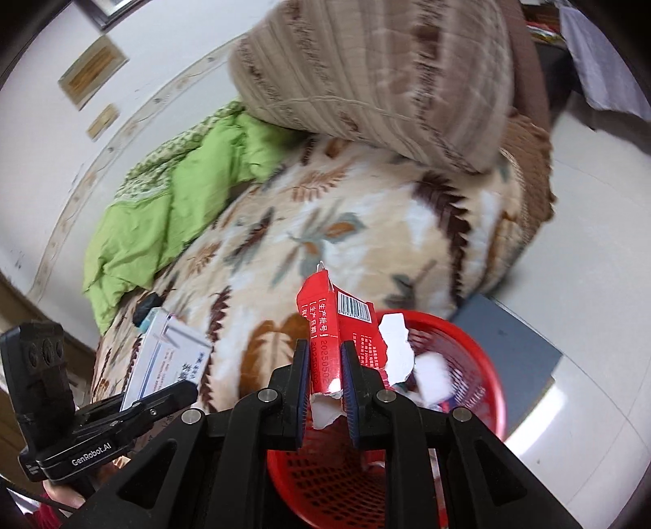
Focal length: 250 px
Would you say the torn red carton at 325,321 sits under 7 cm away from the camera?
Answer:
No.
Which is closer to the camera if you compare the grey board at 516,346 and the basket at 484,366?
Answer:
That's the basket.
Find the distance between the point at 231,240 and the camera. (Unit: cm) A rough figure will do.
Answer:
I'd estimate 54 cm.
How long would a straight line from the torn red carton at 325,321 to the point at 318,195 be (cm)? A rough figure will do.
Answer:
38 cm or so.
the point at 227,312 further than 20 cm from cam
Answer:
Yes.
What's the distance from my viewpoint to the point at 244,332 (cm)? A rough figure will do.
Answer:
The depth is 32 cm.
